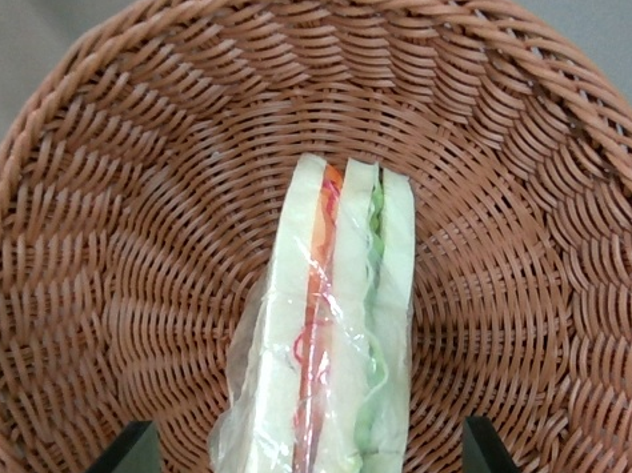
- the sandwich side relative to gripper (left/right): right
- Aim at the sandwich image vertical direction: up
- the sandwich forward distance from tips along the gripper's pointing direction: 0.6 cm
